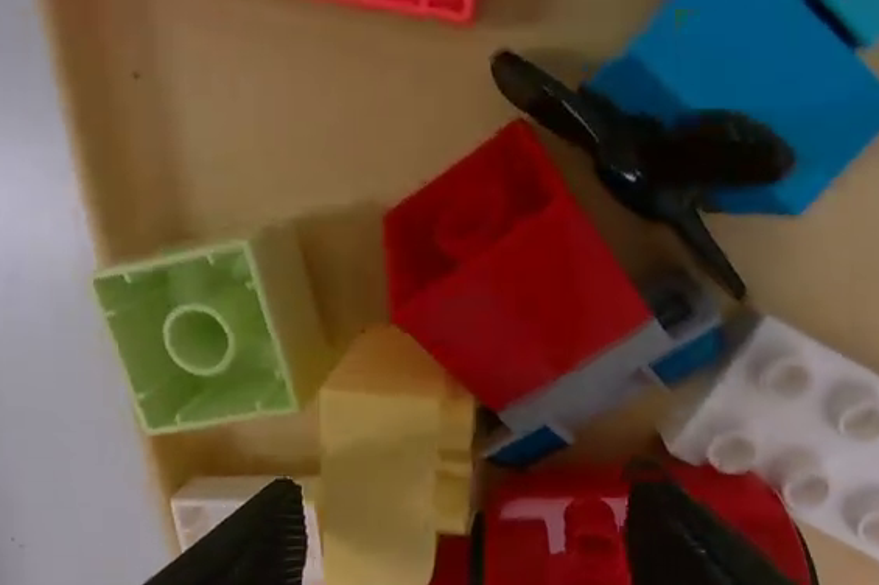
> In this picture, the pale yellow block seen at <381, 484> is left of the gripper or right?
Left.
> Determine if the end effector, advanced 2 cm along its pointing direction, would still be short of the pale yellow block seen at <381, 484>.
No.
